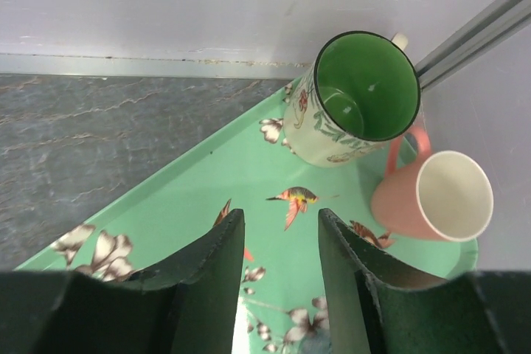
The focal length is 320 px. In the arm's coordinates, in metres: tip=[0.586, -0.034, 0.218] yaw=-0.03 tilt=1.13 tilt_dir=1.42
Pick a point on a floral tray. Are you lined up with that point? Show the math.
Floral tray: at (241, 171)
Spot straight below the gripper: (238, 235)
Gap right in the image: about 0.001 m
Gap up in the image: about 0.068 m
Image right, in the arm's axes = (cos(yaw), sin(yaw)) = (cos(-0.03), sin(-0.03)) = (1.000, -0.030)
Image up, in the arm's axes = (-sin(yaw), cos(yaw)) = (0.030, 1.000)
Move = gap right * image right + gap up * image up = 0.001 * (1.000, -0.030) + 0.068 * (0.030, 1.000) = (0.003, 0.068) m
Goal = tip + move = (0.586, -0.034) + (0.003, 0.068) = (0.589, 0.034) m
Length of the move = sqrt(0.003^2 + 0.068^2) = 0.068 m
Lined up (within 0.02 m)? 0.068 >= 0.02, so no
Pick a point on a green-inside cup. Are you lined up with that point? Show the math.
Green-inside cup: at (367, 86)
Spot straight below the gripper: (238, 235)
Gap right in the image: about 0.126 m
Gap up in the image: about 0.155 m
Image right, in the arm's axes = (cos(yaw), sin(yaw)) = (cos(-0.03), sin(-0.03)) = (1.000, -0.030)
Image up, in the arm's axes = (-sin(yaw), cos(yaw)) = (0.030, 1.000)
Move = gap right * image right + gap up * image up = 0.126 * (1.000, -0.030) + 0.155 * (0.030, 1.000) = (0.131, 0.151) m
Goal = tip + move = (0.586, -0.034) + (0.131, 0.151) = (0.717, 0.117) m
Length of the move = sqrt(0.131^2 + 0.151^2) = 0.200 m
Lined up (within 0.02 m)? 0.200 >= 0.02, so no
